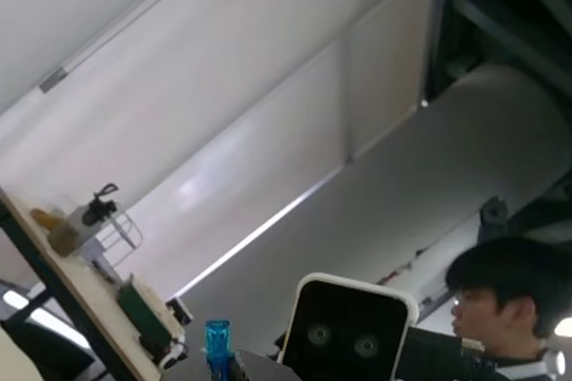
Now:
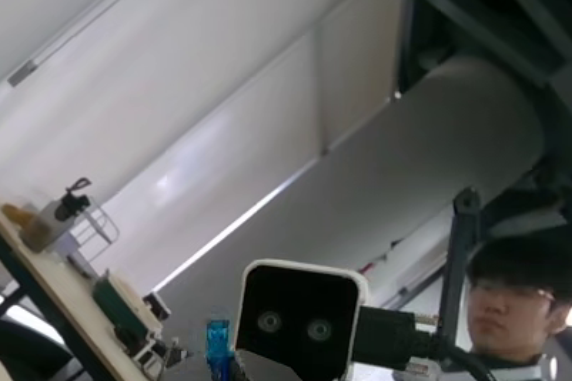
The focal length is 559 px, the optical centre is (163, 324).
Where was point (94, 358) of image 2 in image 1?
[119, 361]
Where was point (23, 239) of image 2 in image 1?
[51, 242]
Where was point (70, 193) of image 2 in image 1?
[98, 198]
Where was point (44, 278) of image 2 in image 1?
[71, 282]
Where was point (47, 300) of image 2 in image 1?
[74, 303]
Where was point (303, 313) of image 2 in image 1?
moved
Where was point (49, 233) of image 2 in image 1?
[76, 237]
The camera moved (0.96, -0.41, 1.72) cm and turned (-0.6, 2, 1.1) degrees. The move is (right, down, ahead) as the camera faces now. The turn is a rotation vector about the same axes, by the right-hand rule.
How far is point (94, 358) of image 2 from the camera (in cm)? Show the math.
Same point in image 1: (119, 361)
Lens distortion: small
Corrected for the turn = (119, 361) rotated by (0.6, -2, -1.1) degrees = (100, 356)
Shift in x = 100 − 94 = 6 px, too small to triangulate
Depth ≈ 134.9 cm
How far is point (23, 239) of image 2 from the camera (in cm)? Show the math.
Same point in image 1: (51, 242)
Lens distortion: small
Corrected for the turn = (51, 242) rotated by (0.6, -2, -1.1) degrees = (29, 238)
Shift in x = 29 − 23 = 6 px, too small to triangulate
Depth ≈ 145.8 cm
